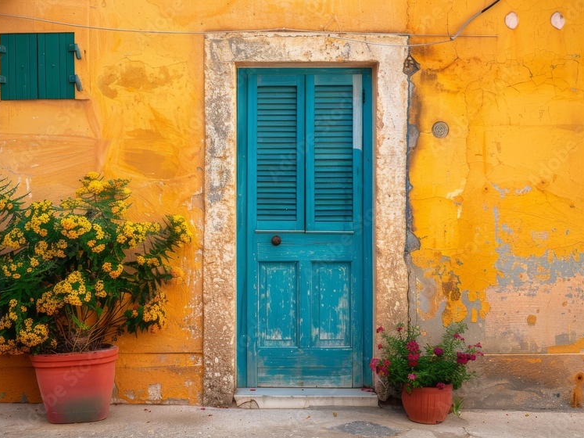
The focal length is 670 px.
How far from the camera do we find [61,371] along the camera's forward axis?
4.16 m

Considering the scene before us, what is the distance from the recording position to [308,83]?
4.87 metres

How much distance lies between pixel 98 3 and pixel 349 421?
336 centimetres

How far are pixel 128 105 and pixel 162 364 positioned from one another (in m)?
1.84

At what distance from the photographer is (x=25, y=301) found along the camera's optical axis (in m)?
4.10

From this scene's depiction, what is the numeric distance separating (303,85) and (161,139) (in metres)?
1.10

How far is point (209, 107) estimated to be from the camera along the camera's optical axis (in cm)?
472

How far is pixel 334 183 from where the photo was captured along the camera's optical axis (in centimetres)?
489

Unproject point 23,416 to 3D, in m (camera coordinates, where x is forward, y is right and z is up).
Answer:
(4.42, -1.80, -1.32)

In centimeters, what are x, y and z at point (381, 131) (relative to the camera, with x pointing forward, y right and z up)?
(474, 63, 62)

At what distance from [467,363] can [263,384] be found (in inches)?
56.5

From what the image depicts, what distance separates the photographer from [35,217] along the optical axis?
13.3 feet

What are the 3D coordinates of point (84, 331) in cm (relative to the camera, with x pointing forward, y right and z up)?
(436, -137, -74)

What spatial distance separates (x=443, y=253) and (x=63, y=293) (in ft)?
8.43

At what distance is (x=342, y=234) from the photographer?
4.88m

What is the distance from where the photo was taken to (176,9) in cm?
473

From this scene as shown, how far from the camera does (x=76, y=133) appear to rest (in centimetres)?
469

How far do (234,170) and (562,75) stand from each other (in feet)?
7.89
